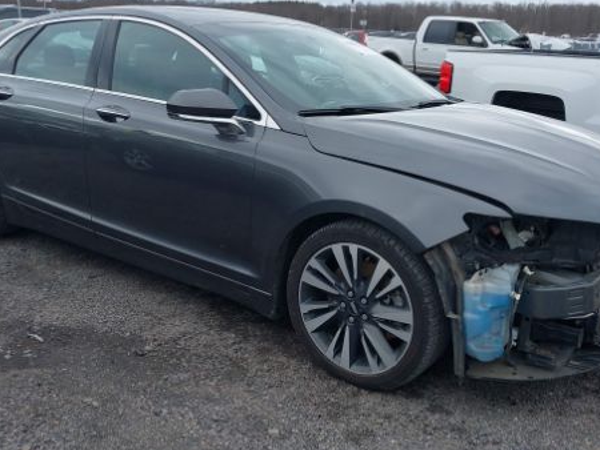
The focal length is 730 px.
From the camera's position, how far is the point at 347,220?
320 centimetres

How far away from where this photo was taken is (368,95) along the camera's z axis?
4006 millimetres

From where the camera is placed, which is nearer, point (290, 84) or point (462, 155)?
point (462, 155)

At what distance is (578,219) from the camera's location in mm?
2854

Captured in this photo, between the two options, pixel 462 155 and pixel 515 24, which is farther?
pixel 515 24

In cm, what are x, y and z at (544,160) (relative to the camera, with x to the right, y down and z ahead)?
(107, -28, 313)

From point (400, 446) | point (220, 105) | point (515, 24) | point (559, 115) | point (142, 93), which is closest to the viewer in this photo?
point (400, 446)

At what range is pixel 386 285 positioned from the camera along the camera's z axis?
3.10 metres

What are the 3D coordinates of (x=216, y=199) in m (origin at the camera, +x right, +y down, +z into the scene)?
(-0.41, -0.13, 3.62)

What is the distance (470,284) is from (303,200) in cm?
84

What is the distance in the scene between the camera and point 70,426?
2.97 meters

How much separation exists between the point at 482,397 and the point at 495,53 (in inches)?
192

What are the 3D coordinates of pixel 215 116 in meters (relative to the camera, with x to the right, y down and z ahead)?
(-0.40, -0.52, 3.44)

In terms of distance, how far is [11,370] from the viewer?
3397mm

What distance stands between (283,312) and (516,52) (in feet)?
15.9

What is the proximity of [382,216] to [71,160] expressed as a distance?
2.15m

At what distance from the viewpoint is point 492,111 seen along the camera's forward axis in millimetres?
4113

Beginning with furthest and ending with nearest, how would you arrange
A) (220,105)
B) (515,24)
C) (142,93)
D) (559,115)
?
(515,24)
(559,115)
(142,93)
(220,105)

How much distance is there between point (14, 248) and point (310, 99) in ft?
8.42

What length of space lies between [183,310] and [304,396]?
3.69 ft

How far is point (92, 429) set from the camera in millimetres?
2953

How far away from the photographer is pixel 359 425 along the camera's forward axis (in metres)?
3.02
